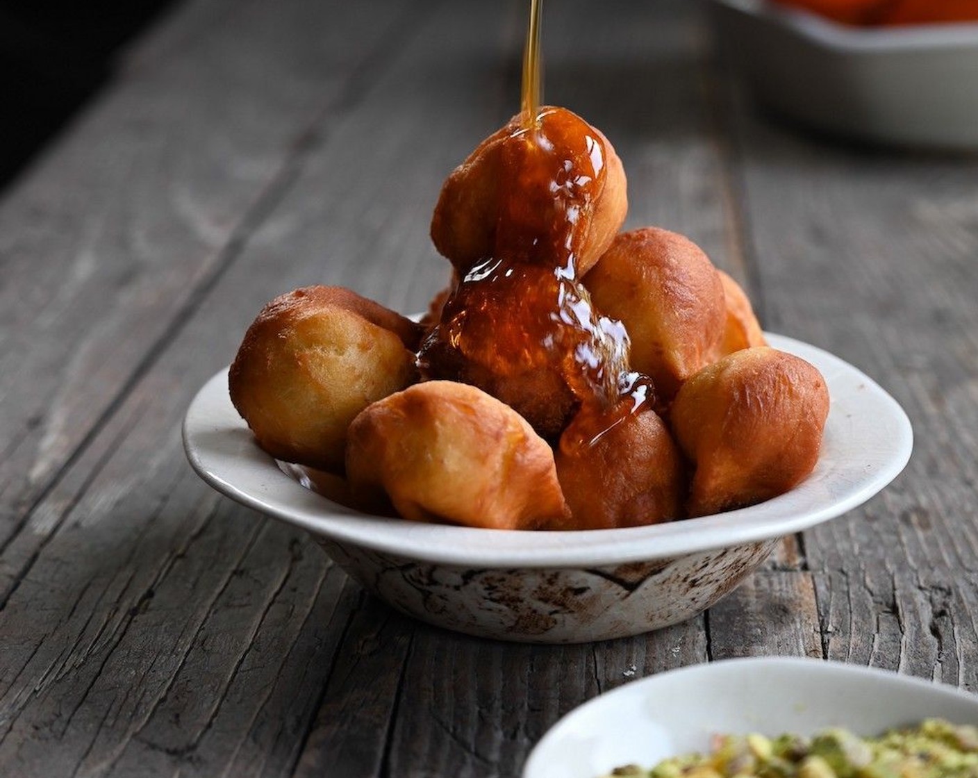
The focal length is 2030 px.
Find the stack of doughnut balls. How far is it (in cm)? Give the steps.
Location: (537, 362)
Edges: (234, 362), (821, 377)
Span in pixels = √((821 - 234)² + (377 - 362)²) = 587 px
Actual span ≈ 13.3 cm
Distance from the camera = focal length × actual span / span in pixels = 2030 × 13.3 / 587 = 46.0 cm
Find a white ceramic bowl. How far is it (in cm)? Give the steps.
Location: (565, 560)
Edges: (213, 486), (903, 467)
Span in pixels = √((903 - 213)² + (486 - 467)²) = 690 px
Actual span ≈ 15.2 cm
Distance from the camera = focal length × actual span / span in pixels = 2030 × 15.2 / 690 = 44.7 cm
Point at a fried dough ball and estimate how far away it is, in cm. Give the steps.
Location: (456, 459)
Edges: (350, 426), (561, 494)
Span in pixels = √((561 - 350)² + (494 - 426)²) = 222 px
Actual span ≈ 4.7 cm
Distance from the camera = focal length × actual span / span in pixels = 2030 × 4.7 / 222 = 43.0 cm
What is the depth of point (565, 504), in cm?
45.0
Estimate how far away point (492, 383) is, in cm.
45.5
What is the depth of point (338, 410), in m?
0.46
